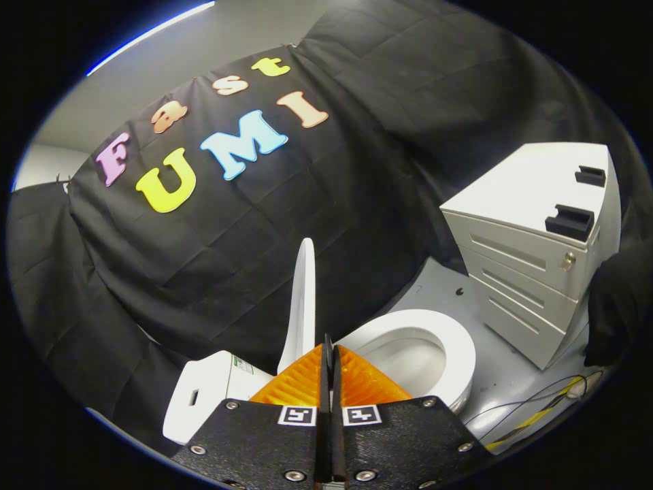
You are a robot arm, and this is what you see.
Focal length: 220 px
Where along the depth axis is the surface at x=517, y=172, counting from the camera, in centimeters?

Approximately 37.4 cm

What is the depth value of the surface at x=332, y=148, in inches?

Approximately 42.6 in

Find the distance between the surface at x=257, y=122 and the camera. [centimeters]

Approximately 95.2 cm

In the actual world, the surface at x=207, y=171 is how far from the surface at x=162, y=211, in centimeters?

Approximately 31.7 cm

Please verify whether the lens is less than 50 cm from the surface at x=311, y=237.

No

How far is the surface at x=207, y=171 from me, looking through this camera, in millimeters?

Approximately 919 mm

